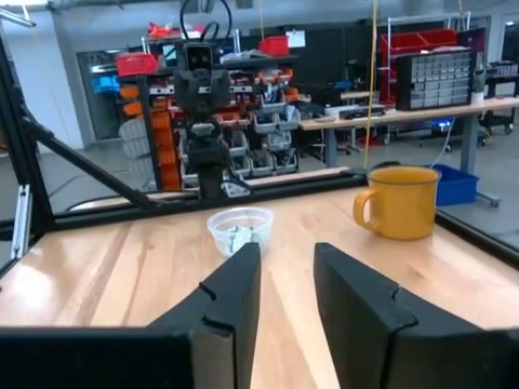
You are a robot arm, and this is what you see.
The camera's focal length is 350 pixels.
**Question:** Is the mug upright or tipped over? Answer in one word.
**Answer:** Upright

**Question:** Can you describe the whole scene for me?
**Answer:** A dark two-fingered gripper reaches over a light wooden tabletop holding a clear plastic container and an orange-yellow mug. Behind the table, a workshop-like room has shelves stacked with orange and grey bins, another workbench, and a black cabinet of small drawers.

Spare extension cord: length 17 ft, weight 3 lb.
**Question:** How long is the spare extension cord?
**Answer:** 17 ft

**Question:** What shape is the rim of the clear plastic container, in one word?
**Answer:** Round

**Question:** Measure the width of the orange mug at (401, 200) from the image. Round it.
**Answer:** roughly 0.12 m

